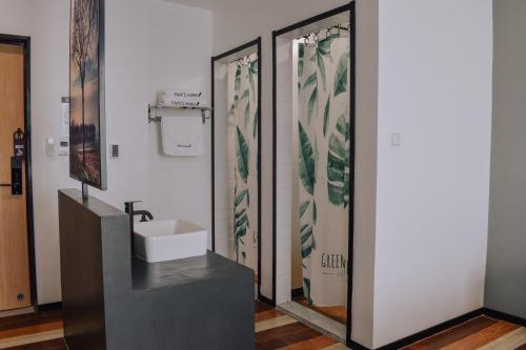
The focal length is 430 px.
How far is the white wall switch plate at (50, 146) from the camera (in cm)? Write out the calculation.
Endpoints: (50, 137), (50, 156)
Physical size ~ 14.2 cm
Size in the image = 156 - 137 = 19 px
Depth = focal length * physical size / size in the image = 430 * 14.2 / 19 = 321.4 cm
